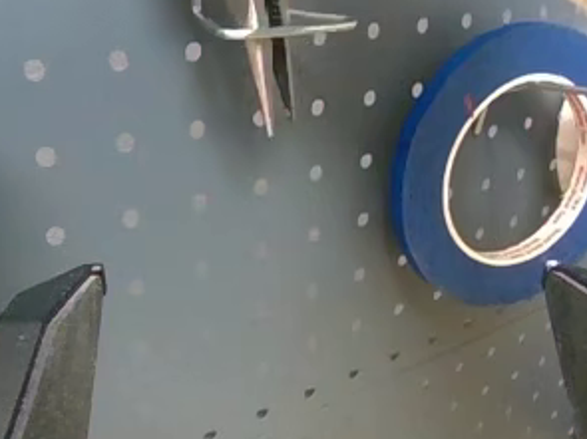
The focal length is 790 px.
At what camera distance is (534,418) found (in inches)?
17.80

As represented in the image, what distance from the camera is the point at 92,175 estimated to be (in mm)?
225

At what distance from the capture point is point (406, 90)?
0.29m

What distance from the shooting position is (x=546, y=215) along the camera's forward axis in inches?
14.89

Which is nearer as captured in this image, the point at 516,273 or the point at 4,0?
the point at 4,0

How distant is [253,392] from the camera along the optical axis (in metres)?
0.30

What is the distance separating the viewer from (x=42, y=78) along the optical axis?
207 millimetres

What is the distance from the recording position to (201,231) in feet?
0.84

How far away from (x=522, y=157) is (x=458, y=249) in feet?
0.18

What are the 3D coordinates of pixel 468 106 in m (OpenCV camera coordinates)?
(0.068, -0.044, 0.307)

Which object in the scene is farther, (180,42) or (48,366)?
(180,42)

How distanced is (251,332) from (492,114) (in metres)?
0.14

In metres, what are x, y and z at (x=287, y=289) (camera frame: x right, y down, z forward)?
(-0.002, 0.026, 0.291)

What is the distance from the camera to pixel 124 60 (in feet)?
0.72

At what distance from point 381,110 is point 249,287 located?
80mm

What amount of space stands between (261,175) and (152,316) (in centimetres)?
5.9

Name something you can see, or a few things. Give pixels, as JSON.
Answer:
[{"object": "blue tape ring", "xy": [504, 159]}]

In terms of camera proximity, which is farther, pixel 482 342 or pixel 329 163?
pixel 482 342
